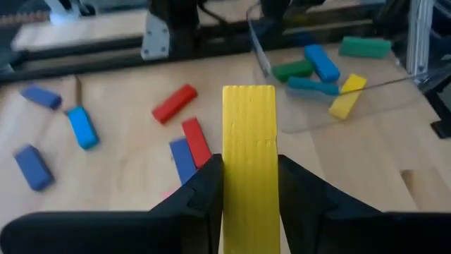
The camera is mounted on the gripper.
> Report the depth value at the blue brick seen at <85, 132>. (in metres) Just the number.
0.342
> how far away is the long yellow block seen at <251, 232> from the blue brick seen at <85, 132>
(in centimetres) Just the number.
33.8
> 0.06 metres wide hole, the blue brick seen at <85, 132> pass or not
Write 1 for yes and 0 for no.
1
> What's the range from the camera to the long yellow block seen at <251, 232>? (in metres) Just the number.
0.090
